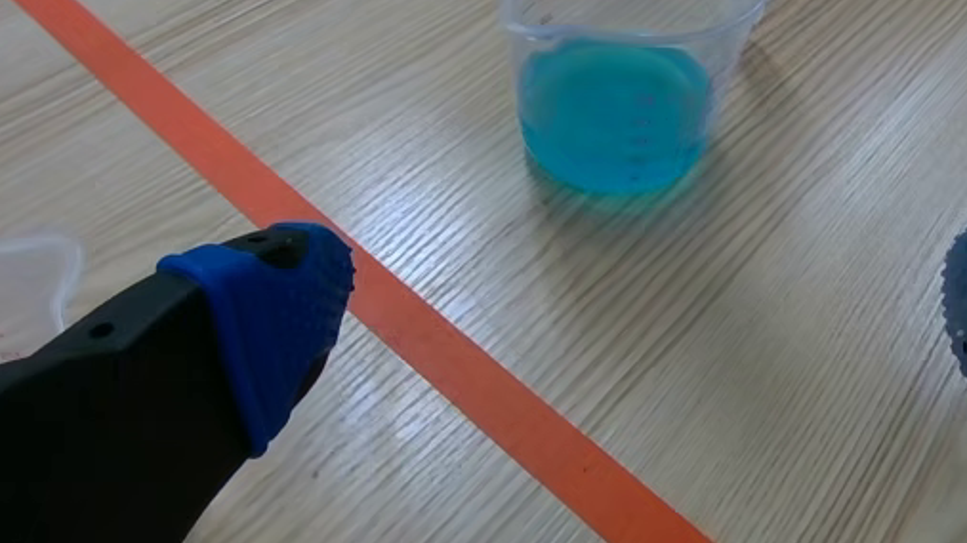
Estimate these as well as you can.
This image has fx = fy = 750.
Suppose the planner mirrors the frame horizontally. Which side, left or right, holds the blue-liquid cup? Left.
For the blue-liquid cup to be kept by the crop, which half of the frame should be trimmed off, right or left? Left.
